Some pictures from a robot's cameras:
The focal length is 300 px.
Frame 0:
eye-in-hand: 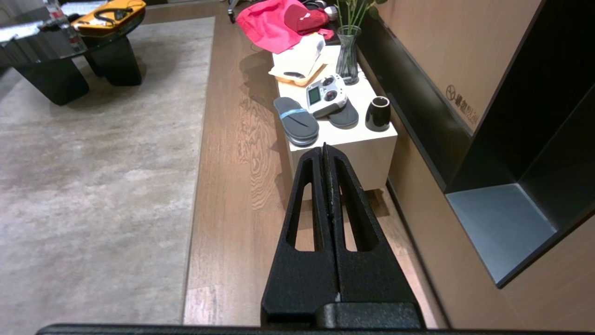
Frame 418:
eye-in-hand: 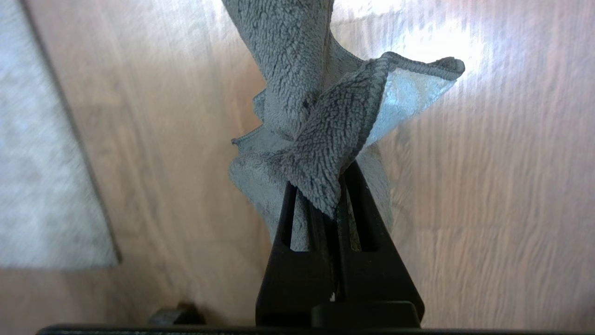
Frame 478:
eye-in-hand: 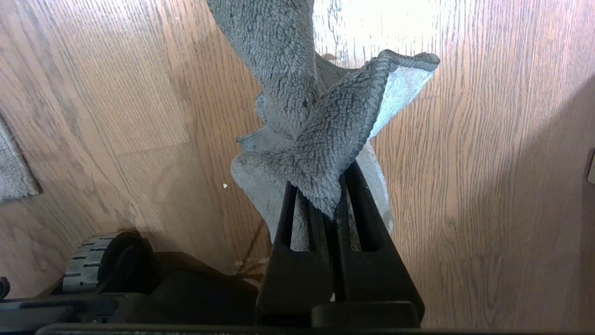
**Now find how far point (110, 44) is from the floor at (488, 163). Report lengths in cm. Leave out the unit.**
59

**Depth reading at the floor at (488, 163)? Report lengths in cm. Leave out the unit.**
47

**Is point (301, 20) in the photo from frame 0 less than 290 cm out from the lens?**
yes

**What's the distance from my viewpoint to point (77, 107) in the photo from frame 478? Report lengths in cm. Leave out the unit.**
44

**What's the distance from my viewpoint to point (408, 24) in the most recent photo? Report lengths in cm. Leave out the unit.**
40

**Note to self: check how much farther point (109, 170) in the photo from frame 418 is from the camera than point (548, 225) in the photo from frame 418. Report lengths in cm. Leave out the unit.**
11

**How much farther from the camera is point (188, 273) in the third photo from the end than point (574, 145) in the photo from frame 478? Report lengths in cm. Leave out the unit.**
71

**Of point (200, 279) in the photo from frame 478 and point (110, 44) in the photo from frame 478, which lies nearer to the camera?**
point (110, 44) in the photo from frame 478

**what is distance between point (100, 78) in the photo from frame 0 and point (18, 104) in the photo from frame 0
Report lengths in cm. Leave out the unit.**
54

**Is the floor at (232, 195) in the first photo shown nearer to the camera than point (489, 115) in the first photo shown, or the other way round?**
point (489, 115) in the first photo shown

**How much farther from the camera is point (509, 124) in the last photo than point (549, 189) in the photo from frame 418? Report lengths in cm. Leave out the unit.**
6

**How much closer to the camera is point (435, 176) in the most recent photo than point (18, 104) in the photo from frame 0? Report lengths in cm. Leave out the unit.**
157

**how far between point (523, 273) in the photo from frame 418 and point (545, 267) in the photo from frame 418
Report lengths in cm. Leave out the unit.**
3

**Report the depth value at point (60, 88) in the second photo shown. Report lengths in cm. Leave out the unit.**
47

